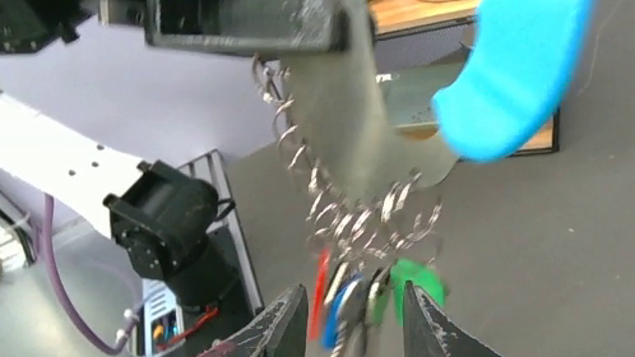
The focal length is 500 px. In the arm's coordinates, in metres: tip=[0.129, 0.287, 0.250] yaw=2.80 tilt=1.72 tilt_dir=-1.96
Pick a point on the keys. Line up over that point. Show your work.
Keys: at (360, 295)
Going straight down, the gripper lands: below the picture
Gap right in the picture ≈ -0.003 m
Gap up in the picture ≈ 0.013 m
Picture right, in the arm's axes = (cos(yaw), sin(yaw)) = (cos(2.80), sin(2.80)) = (-0.942, 0.335)
Picture up, in the arm's axes = (-sin(yaw), cos(yaw)) = (-0.335, -0.942)
Move = gap right × picture right + gap up × picture up = -0.003 × (-0.942, 0.335) + 0.013 × (-0.335, -0.942) = (-0.002, -0.013) m
Goal = tip + move = (0.129, 0.287) + (-0.002, -0.013) = (0.127, 0.274) m
Distance to move = √((-0.002)² + (-0.013)²) = 0.013 m
Lined up already (within 0.02 m)? 0.013 < 0.02, so yes
